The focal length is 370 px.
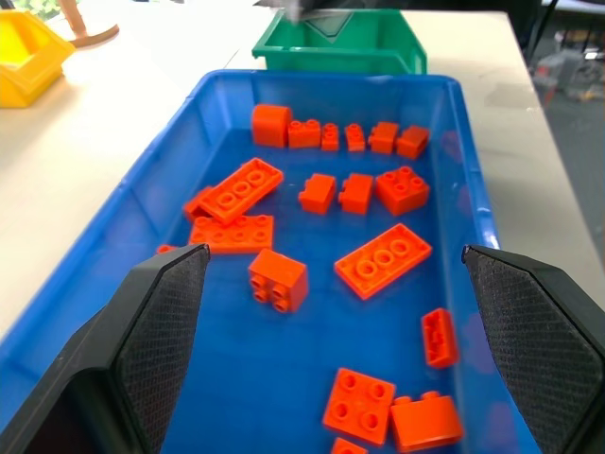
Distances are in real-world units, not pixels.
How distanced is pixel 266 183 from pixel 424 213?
0.402 feet

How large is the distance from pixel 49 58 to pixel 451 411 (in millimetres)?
591

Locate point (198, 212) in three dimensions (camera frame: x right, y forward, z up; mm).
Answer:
(-79, 284, 13)

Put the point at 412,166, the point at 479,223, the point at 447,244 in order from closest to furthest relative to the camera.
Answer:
the point at 479,223 < the point at 447,244 < the point at 412,166

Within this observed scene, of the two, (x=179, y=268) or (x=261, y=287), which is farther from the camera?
(x=261, y=287)

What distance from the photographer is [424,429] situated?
173mm

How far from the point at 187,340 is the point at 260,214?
0.694 ft

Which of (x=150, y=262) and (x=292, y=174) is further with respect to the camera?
(x=292, y=174)

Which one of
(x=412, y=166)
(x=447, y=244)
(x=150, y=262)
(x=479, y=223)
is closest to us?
(x=150, y=262)

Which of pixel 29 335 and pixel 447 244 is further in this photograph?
pixel 447 244

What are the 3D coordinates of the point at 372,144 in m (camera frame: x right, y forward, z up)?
(0.065, 0.336, 0.078)

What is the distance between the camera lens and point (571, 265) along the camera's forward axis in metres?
0.255

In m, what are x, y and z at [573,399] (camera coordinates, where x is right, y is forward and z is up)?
(0.046, 0.062, -0.029)

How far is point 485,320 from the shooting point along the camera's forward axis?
3.63 inches

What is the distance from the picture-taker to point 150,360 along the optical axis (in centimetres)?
6.6

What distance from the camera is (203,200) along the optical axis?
278mm

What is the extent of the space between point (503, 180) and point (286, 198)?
186 mm

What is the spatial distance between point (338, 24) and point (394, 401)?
391 mm

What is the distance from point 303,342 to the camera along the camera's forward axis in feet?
0.722

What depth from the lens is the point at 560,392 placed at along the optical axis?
0.212 feet

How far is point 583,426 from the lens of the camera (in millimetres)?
60

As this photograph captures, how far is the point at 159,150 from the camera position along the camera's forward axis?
0.882 ft

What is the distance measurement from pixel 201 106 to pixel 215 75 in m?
0.040
